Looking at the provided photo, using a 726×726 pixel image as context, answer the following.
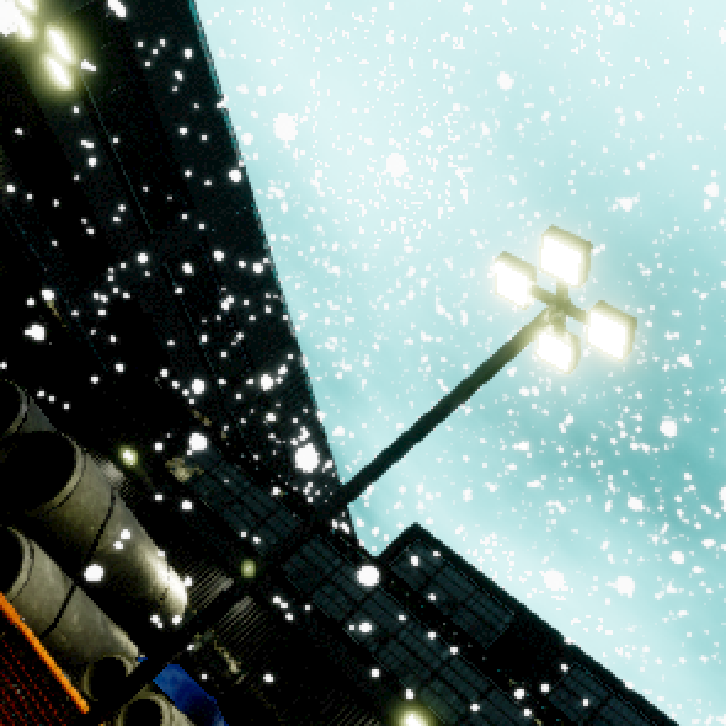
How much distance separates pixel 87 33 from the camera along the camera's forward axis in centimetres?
2406

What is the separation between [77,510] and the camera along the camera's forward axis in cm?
1408

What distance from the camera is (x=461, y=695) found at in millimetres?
17260

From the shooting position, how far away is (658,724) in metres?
18.7

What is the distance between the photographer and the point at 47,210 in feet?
82.4

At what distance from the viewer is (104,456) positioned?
23.9m

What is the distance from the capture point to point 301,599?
1949 centimetres

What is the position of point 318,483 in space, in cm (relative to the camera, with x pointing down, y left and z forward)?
(681, 235, 4201)

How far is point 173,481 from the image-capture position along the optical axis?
2282 centimetres

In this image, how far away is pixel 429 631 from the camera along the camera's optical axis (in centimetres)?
1850

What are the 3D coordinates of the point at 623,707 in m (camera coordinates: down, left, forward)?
(9.12, -6.90, 19.31)
